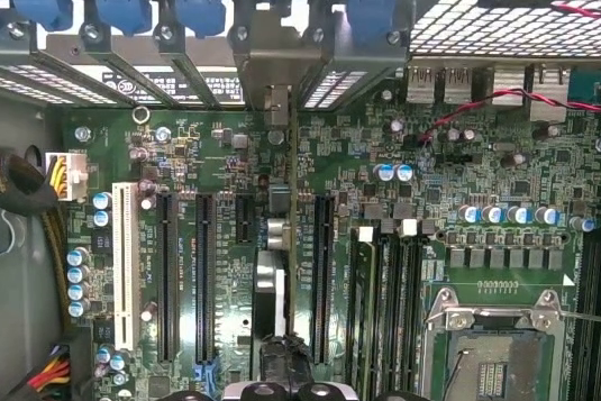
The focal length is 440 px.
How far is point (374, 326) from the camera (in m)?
0.236
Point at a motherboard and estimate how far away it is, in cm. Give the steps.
Position in the image: (431, 253)
Opposite edges: (69, 243), (580, 279)
Apparent span = √((580 − 69)² + (279 − 243)²) = 512 px
Actual span ≈ 27.3 cm
Depth = focal length × actual span / apparent span = 440 × 27.3 / 512 = 23.5 cm
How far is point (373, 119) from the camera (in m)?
0.227
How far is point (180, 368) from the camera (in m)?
0.240
